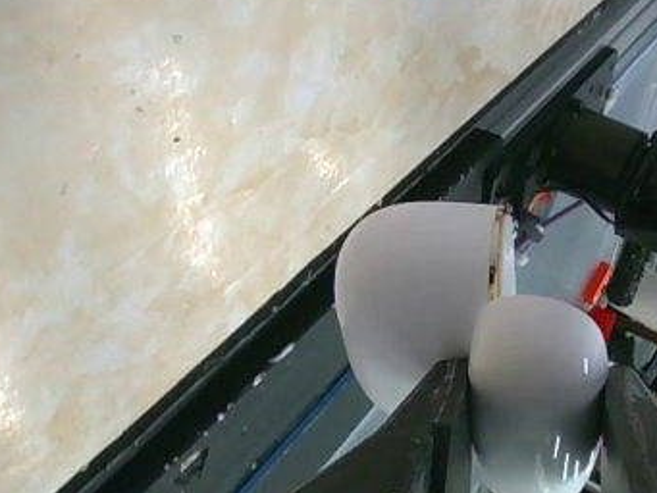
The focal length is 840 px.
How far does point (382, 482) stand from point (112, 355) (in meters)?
0.217

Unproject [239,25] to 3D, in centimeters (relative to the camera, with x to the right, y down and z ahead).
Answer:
(-2.6, -6.8, 27.5)

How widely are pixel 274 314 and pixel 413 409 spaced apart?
263mm

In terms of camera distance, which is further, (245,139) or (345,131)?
(345,131)

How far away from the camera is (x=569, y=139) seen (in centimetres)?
55.9

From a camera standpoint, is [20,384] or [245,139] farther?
[245,139]

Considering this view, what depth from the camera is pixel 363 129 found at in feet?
1.206

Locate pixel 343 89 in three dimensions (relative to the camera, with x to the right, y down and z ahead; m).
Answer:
(0.008, -0.062, 0.341)

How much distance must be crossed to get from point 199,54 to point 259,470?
227 mm

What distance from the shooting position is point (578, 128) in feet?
1.835

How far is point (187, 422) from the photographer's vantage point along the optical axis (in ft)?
1.167

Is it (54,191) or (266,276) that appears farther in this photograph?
(266,276)

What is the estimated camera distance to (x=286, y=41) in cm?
29.6

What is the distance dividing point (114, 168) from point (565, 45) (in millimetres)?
375

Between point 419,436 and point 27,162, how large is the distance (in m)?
0.160

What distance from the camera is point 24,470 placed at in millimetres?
284

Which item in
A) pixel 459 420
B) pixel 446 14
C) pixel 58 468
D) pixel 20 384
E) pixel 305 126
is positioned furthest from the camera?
pixel 446 14

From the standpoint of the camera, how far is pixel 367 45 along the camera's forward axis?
0.339 meters

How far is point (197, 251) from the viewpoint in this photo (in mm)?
309

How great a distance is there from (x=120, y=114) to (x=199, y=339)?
4.34 inches

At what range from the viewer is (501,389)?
0.402 feet

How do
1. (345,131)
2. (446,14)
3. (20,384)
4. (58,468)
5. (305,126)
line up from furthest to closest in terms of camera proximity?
(446,14) → (345,131) → (305,126) → (58,468) → (20,384)

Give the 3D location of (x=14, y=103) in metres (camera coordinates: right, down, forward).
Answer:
(-0.072, -0.034, 0.222)
